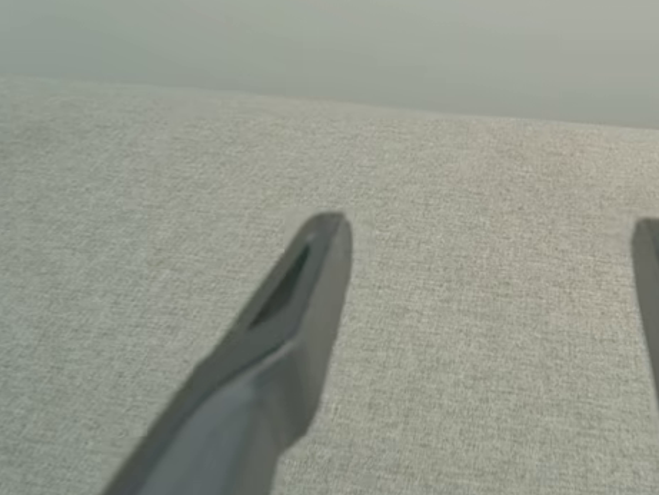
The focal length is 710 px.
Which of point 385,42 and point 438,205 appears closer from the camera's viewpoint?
point 438,205

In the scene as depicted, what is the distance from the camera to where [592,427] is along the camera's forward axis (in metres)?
0.253

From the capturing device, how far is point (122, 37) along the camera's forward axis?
2.567 ft

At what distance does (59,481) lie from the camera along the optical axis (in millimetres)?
269

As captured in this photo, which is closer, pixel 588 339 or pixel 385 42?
pixel 588 339

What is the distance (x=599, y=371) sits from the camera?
27.2cm

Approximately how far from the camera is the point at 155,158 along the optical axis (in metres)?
0.425

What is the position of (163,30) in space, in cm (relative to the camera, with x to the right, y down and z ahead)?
(-17.2, -22.8, 75.7)

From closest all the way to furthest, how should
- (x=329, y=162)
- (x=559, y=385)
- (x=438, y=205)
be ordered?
1. (x=559, y=385)
2. (x=438, y=205)
3. (x=329, y=162)

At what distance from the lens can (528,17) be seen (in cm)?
60.7

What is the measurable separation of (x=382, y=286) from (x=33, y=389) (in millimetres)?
142

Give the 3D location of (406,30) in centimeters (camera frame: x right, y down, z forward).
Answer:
(7.3, -20.8, 65.8)

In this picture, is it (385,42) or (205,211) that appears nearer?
(205,211)

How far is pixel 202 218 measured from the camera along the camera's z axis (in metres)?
0.373

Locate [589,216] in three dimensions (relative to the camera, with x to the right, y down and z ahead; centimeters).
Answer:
(13.4, -1.5, 34.8)

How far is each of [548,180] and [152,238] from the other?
8.23 inches

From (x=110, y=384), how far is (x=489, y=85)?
48.5cm

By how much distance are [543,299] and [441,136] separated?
15.9 cm

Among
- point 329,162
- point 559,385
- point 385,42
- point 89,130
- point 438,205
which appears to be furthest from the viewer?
point 385,42

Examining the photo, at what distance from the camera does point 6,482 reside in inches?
10.68

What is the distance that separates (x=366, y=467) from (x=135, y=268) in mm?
152

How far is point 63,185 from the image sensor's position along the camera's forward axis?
0.408 metres

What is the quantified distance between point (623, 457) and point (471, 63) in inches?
19.11
